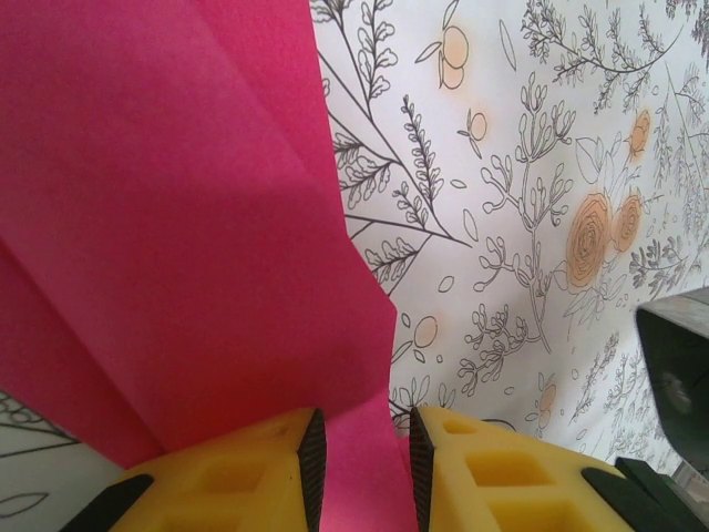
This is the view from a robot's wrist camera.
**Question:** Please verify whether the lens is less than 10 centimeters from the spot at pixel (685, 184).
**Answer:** Nope.

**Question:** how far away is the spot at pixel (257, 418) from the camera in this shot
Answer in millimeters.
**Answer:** 82 millimeters.

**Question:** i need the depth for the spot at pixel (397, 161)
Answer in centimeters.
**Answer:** 9.5 centimeters.

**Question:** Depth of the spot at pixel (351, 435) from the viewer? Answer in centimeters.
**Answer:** 10.0 centimeters.

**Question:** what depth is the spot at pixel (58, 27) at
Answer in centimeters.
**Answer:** 5.1 centimeters.

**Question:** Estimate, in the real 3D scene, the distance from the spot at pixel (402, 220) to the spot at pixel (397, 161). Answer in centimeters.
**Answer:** 1.3 centimeters.

